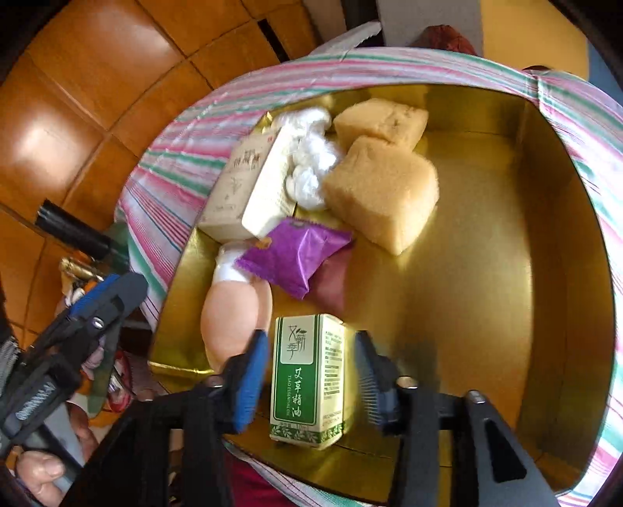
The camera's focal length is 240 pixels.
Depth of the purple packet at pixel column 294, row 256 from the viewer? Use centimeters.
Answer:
13.5 cm
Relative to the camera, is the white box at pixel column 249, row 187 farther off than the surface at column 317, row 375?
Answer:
yes
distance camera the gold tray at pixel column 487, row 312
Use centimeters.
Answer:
11.3 cm
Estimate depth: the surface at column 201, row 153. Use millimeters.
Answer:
347 mm
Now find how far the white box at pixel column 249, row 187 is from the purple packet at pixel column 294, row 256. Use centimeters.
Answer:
6.0 cm
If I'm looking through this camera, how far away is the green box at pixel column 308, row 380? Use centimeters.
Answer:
10.7 cm
